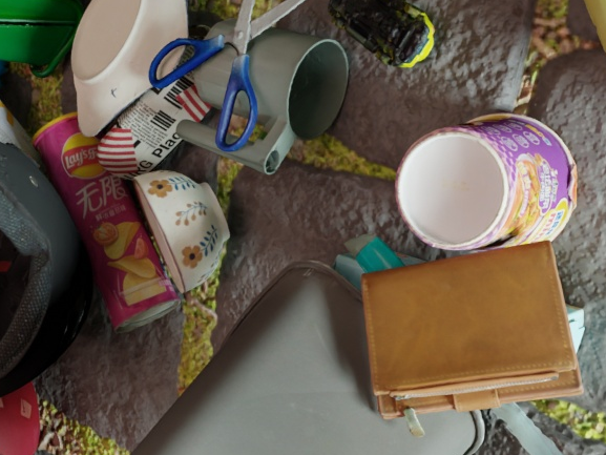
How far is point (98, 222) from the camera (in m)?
0.902
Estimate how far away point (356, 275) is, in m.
0.695
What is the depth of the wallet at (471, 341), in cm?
64.1
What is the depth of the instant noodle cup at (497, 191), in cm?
69.0
